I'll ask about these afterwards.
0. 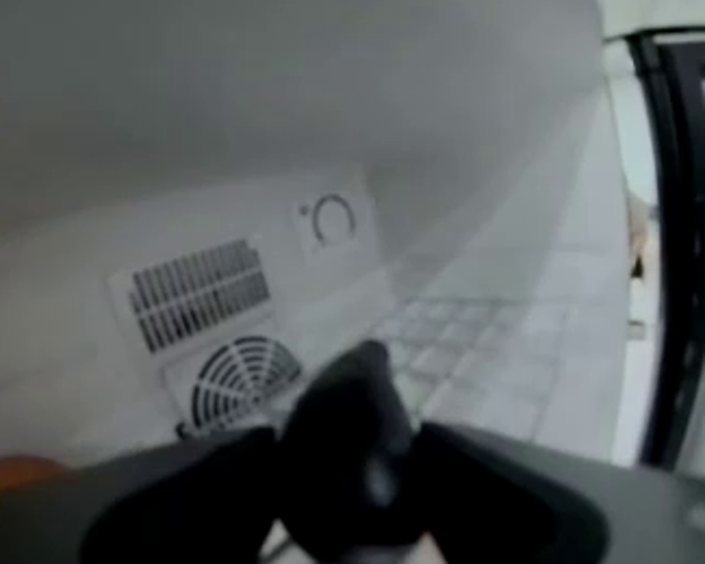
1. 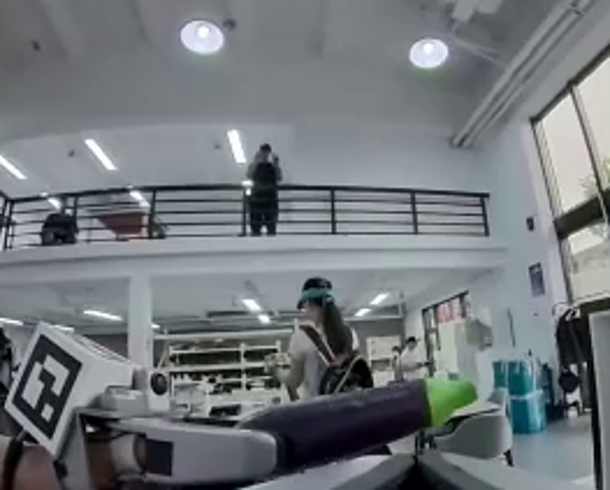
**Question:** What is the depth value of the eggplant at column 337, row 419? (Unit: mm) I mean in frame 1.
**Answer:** 182 mm.

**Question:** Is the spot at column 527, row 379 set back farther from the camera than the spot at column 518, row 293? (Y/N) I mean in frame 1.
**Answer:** N.

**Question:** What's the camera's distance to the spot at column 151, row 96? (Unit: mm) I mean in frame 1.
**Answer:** 4962 mm.

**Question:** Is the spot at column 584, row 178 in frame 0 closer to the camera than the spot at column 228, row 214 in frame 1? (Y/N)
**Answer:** Y.

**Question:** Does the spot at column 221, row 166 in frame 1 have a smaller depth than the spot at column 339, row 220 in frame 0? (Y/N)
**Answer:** N.

